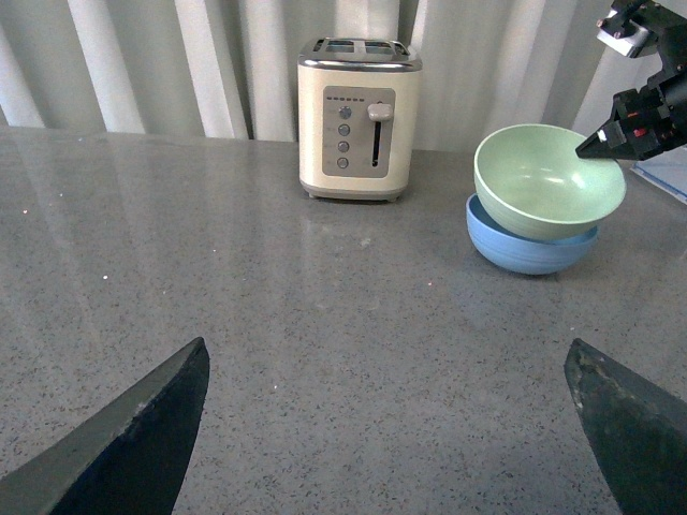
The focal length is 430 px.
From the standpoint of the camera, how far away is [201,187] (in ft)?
2.032

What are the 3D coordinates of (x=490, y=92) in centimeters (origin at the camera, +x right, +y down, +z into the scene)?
(25.2, -29.4, 73.1)

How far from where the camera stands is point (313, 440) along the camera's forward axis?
281 millimetres

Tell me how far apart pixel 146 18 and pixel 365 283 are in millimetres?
627

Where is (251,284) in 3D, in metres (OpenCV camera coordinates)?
(-0.090, 0.021, 0.423)

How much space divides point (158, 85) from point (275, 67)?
0.232m

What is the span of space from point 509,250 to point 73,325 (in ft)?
1.319

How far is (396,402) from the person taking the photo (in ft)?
1.012

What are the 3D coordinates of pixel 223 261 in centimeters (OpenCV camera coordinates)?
(-12.7, -0.3, 45.6)

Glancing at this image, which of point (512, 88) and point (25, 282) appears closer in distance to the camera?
point (25, 282)

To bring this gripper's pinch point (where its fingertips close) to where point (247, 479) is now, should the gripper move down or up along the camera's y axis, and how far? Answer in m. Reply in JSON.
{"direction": "down", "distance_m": 0.109}

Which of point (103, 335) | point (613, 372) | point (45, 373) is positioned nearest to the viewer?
point (613, 372)

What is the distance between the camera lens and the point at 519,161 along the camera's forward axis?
1.552ft

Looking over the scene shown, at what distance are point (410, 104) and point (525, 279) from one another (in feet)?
0.788

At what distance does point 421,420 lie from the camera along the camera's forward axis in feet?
0.974

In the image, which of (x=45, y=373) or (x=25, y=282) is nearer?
(x=45, y=373)

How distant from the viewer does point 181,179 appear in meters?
0.640

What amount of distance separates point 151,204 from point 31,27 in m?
0.462

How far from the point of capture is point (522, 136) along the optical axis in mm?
460

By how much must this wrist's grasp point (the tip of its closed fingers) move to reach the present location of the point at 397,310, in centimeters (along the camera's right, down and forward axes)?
(4.1, 2.2, 29.5)

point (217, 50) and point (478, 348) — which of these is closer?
point (478, 348)

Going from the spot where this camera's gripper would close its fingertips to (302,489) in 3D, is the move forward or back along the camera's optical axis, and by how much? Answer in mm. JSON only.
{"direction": "forward", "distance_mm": 151}

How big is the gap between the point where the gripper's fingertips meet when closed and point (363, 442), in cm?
20.3

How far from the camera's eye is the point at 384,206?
58.1cm

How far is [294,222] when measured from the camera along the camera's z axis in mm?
535

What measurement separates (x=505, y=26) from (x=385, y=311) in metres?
0.546

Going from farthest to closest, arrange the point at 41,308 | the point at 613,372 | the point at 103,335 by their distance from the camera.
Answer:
the point at 41,308 → the point at 103,335 → the point at 613,372
